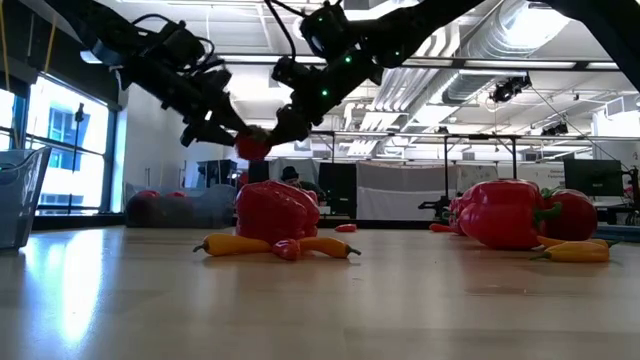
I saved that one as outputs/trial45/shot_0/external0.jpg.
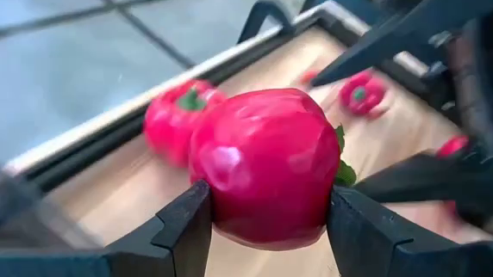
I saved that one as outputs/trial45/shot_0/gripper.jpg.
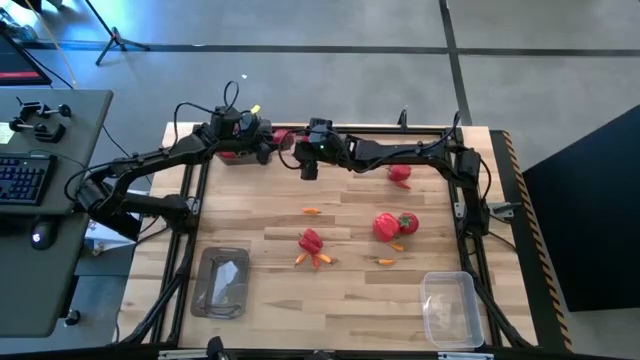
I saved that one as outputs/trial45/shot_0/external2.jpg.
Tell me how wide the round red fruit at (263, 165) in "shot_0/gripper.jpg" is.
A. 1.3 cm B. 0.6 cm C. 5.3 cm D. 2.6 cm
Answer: C
